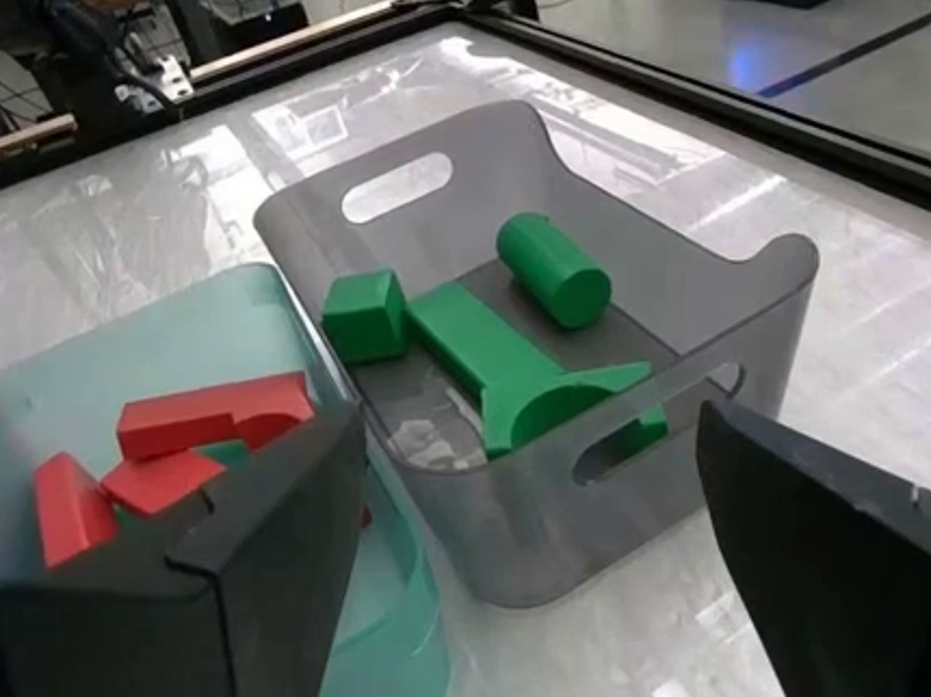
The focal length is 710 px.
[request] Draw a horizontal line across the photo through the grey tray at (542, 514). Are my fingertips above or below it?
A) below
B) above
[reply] B
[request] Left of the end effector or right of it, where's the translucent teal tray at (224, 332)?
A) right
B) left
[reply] B
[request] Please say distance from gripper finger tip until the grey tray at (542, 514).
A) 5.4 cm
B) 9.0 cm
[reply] B
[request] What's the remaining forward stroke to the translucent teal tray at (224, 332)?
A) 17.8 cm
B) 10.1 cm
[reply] A
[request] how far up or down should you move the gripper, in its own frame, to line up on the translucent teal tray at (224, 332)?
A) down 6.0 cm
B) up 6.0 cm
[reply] A
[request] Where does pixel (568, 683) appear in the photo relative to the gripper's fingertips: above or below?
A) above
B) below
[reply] B
